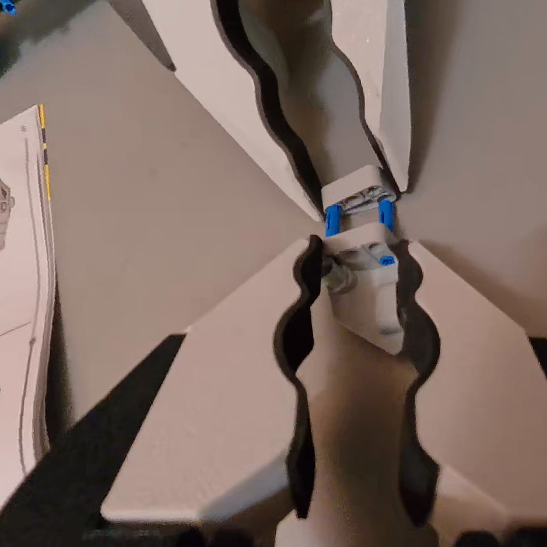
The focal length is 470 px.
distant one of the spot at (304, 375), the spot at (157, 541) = spot at (304, 375)
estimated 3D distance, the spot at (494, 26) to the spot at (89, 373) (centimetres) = 19.9
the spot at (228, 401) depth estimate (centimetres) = 8.2
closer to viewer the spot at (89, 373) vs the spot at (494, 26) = spot at (494, 26)
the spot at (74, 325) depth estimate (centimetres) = 20.4
